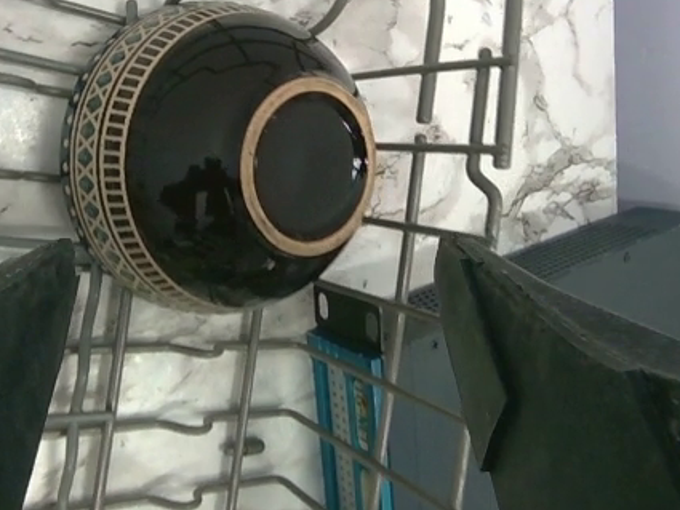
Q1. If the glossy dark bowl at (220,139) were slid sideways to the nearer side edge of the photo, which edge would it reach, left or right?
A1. left

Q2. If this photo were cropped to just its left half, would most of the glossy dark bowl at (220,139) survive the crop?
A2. yes

